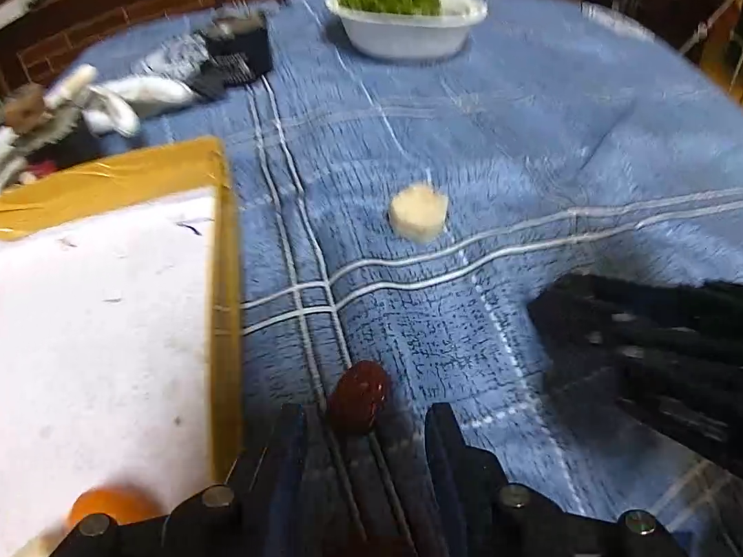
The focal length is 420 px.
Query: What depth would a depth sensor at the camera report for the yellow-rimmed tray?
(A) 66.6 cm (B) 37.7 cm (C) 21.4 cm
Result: C
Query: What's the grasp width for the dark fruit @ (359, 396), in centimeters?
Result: 1.9 cm
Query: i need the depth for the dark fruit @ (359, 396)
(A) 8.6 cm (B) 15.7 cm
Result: B
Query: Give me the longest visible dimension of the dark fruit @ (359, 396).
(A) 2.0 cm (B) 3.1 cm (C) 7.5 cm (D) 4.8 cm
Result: B
